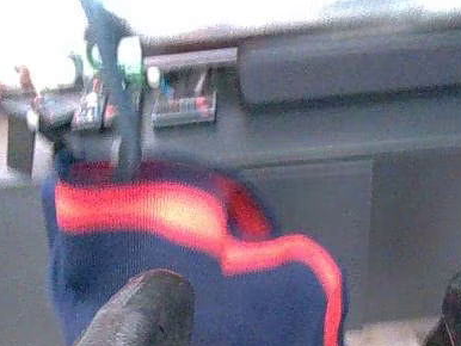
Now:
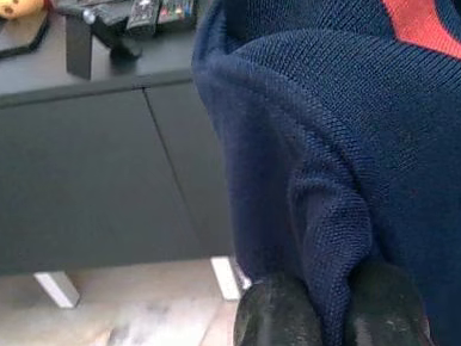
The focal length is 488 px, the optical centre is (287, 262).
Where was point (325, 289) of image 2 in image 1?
on the gripper
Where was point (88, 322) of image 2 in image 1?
out of view
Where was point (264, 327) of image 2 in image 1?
on the gripper
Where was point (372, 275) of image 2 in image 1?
on the gripper
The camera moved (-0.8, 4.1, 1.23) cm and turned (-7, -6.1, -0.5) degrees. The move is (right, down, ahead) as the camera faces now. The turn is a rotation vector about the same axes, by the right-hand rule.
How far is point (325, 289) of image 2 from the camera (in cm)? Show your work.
Match in image 1: it moves with the camera, so can't triangulate
Estimated depth ≈ 7.6 cm
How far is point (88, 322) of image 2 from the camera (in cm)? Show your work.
Match in image 1: out of view, so can't triangulate
Estimated depth ≈ 103.6 cm
